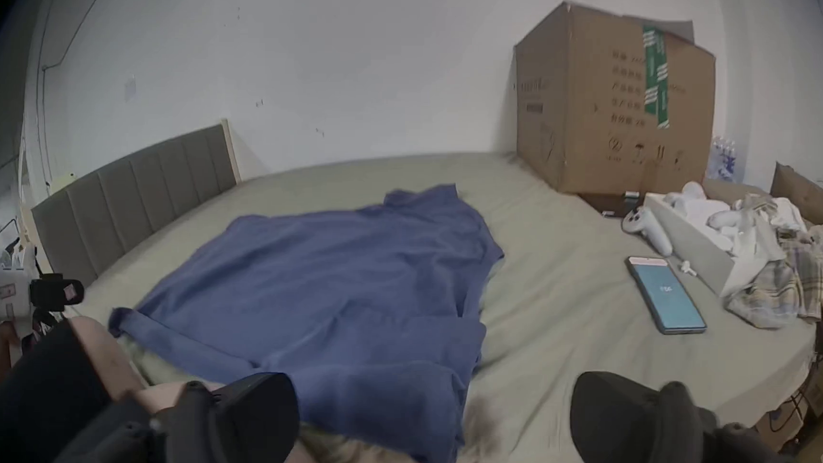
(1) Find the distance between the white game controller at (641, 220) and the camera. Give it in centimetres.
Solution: 41.2 cm
